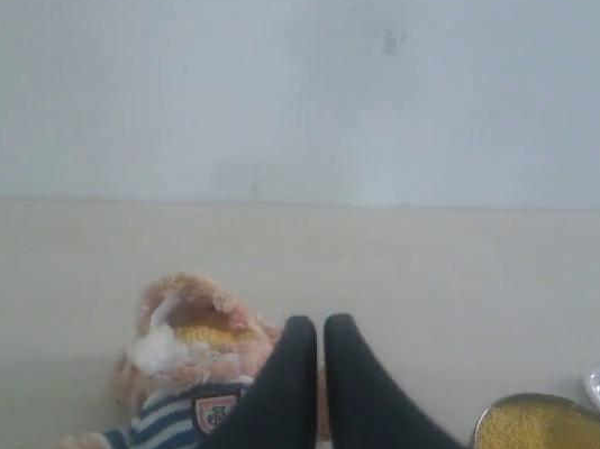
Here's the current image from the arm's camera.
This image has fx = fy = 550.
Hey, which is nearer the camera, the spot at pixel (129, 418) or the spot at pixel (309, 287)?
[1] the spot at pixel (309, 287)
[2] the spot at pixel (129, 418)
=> 2
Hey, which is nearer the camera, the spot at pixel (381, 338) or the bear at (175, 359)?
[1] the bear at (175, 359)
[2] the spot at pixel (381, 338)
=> 1
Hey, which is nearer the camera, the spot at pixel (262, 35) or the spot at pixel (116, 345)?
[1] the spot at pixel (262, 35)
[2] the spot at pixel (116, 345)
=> 2
